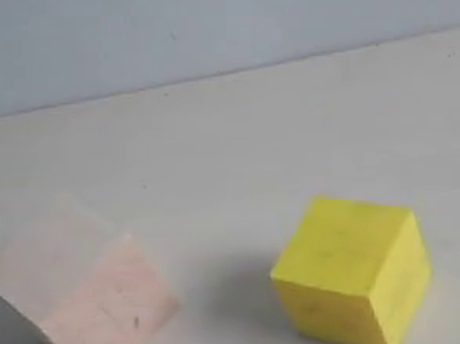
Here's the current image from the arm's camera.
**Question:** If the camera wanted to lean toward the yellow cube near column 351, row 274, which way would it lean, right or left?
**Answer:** right

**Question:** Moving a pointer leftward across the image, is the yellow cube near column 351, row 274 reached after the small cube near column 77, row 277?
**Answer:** no

